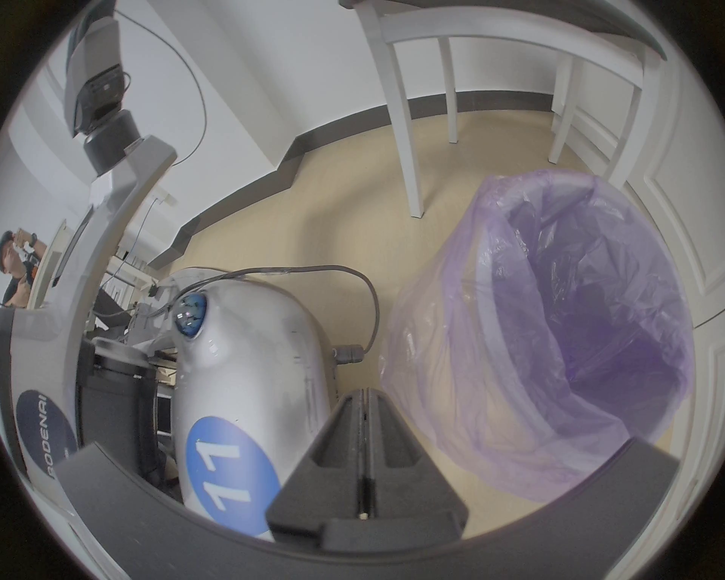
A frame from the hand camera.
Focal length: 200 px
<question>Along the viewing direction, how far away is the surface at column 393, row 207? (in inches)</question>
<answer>18.7</answer>
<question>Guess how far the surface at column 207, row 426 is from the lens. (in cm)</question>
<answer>10.1</answer>
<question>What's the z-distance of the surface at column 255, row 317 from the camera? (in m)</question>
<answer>0.149</answer>
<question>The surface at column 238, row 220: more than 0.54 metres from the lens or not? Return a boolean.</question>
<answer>True</answer>
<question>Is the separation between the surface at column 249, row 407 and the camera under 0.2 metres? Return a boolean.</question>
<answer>True</answer>
